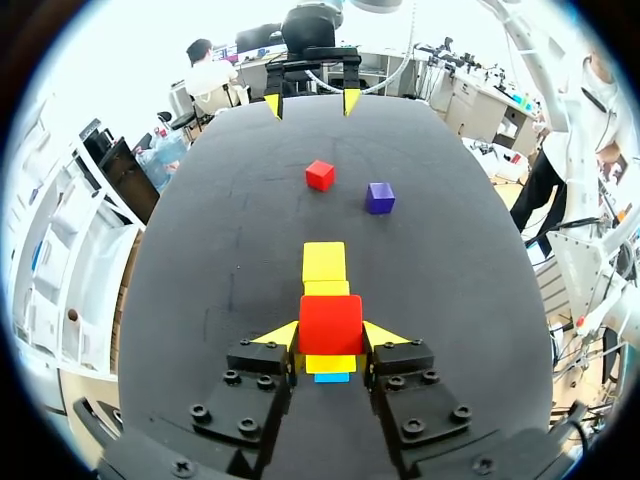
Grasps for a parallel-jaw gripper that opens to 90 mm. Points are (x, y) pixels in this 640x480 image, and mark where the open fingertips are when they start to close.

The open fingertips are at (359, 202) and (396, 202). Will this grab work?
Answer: Yes

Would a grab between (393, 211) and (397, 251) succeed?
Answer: No

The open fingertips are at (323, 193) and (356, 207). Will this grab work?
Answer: No

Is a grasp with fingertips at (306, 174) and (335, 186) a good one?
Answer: Yes

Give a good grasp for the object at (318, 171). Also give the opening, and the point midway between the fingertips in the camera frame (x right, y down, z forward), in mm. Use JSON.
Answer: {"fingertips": [[302, 169], [348, 183]], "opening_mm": 80, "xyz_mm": [-8, -107, 316]}

